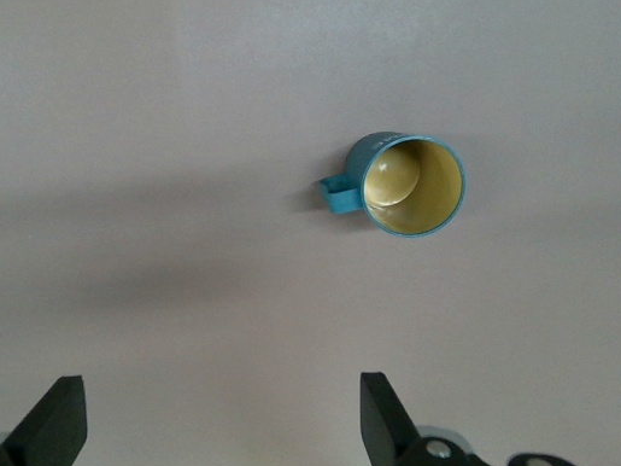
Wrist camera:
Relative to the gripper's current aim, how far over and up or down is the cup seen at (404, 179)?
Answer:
Centering the claw on the cup seen at (404, 179) means moving it 6.4 in to the right and 2.3 in up.
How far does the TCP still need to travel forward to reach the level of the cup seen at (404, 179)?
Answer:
The cup seen at (404, 179) lies ahead of the gripper tips, along the gripper axis, by 11.8 in.
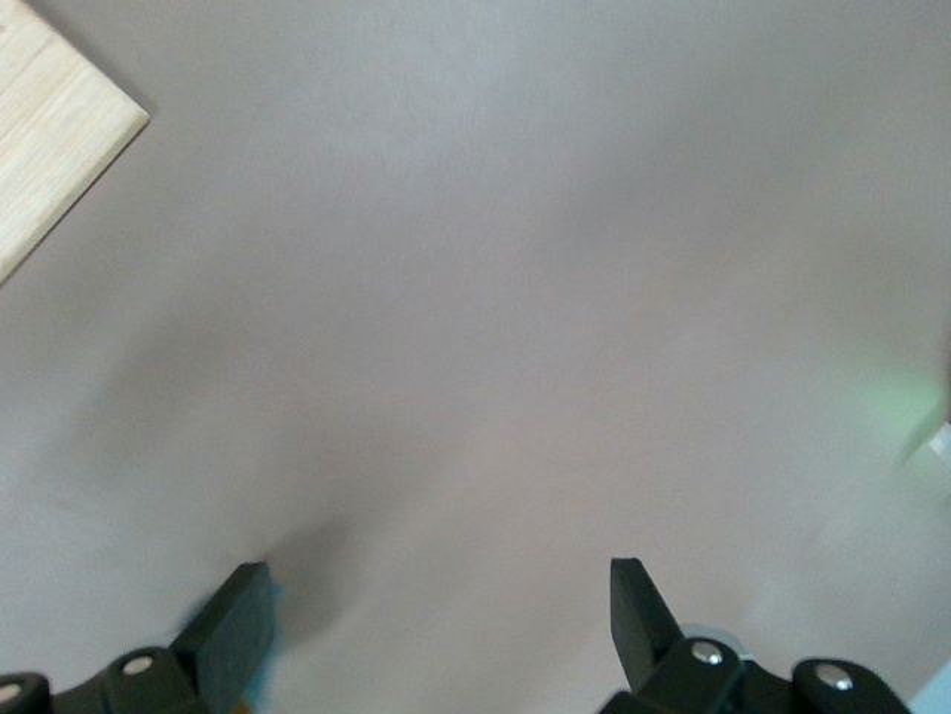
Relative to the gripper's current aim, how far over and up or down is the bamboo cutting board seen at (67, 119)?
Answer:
Centering the claw on the bamboo cutting board seen at (67, 119) means moving it 9.8 in to the left and 7.4 in up.
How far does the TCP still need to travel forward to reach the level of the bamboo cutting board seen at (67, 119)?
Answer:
The bamboo cutting board seen at (67, 119) lies ahead of the gripper tips, along the gripper axis, by 8.9 in.
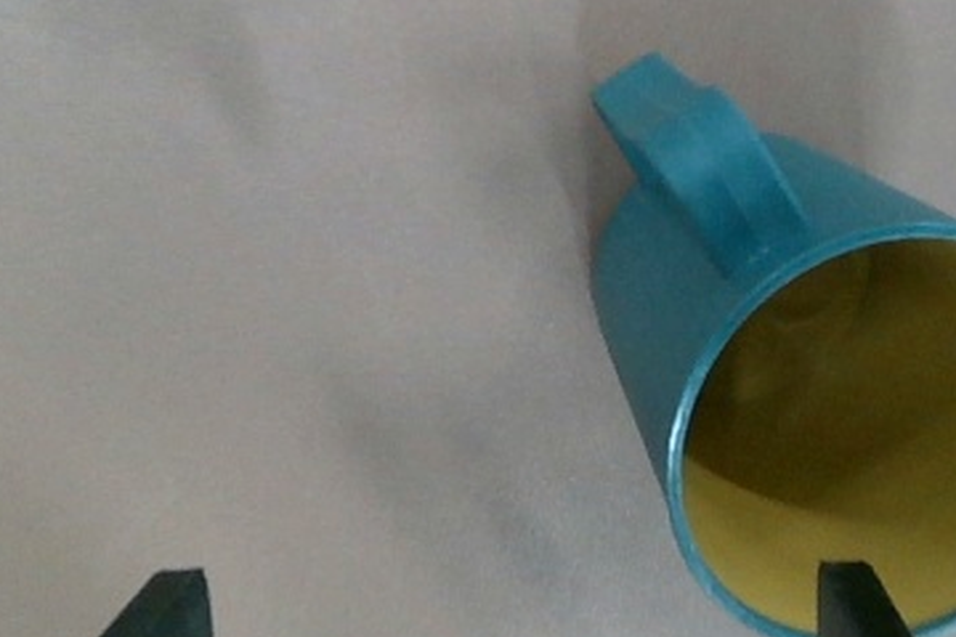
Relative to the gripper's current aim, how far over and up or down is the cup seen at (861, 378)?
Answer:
Centering the claw on the cup seen at (861, 378) means moving it 3.1 in to the right and 0.4 in up.
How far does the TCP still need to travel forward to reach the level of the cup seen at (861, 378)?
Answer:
The cup seen at (861, 378) lies ahead of the gripper tips, along the gripper axis, by 3.3 in.
